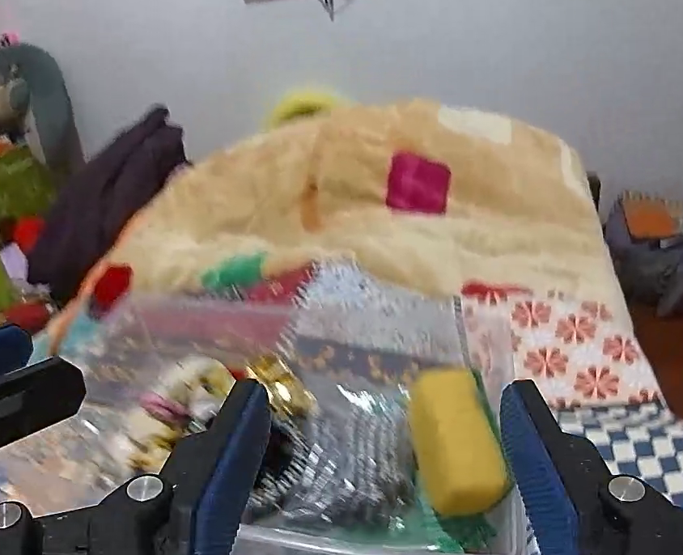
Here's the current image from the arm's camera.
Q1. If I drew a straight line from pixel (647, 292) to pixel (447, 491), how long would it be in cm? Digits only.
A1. 126.8

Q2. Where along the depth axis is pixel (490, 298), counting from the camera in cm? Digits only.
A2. 51.6

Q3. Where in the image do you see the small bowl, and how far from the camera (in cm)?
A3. No small bowl in this image

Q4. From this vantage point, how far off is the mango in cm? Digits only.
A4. Not in the image

